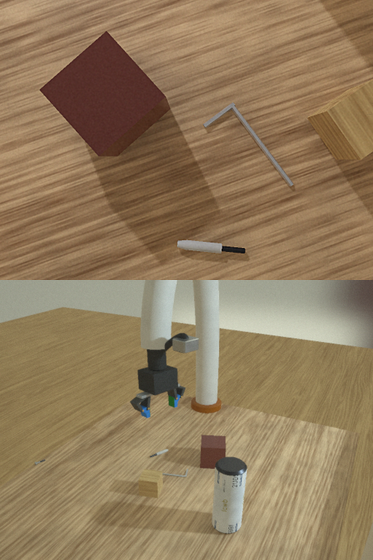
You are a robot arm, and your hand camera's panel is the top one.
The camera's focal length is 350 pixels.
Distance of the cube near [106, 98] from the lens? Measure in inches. 8.4 in
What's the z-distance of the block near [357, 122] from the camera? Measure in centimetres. 22.6 cm
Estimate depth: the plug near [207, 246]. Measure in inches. 10.0 in
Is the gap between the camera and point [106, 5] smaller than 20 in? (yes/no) yes
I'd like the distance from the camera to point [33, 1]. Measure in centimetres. 27.2 cm
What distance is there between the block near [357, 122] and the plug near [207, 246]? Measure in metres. 0.136 m
